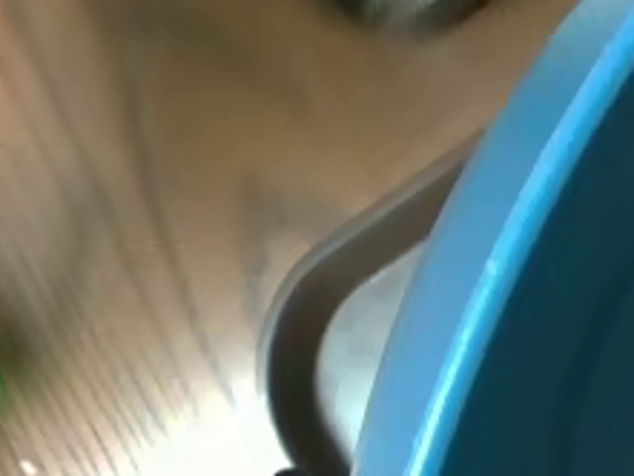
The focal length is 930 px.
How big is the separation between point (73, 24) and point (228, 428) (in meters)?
0.16

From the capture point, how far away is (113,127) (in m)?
0.34

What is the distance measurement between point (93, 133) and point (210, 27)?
0.06 meters

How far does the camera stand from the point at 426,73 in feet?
0.97

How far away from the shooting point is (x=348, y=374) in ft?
0.98

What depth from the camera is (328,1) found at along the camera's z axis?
0.31m

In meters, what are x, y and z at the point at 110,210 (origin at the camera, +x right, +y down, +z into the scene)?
(-0.073, -0.010, 0.337)

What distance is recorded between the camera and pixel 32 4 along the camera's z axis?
1.163 feet

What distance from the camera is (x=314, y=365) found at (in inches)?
11.96

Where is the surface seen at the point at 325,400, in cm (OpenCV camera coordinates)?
(0.3, 5.2, 30.2)

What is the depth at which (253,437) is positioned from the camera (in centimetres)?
31.2

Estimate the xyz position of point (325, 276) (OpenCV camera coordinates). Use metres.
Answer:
(0.003, 0.012, 0.303)

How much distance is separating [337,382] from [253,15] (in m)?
0.13

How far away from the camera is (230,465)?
0.32 m

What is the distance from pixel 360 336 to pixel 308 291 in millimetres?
23

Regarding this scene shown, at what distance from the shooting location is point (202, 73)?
326mm

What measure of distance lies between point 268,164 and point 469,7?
0.08 metres
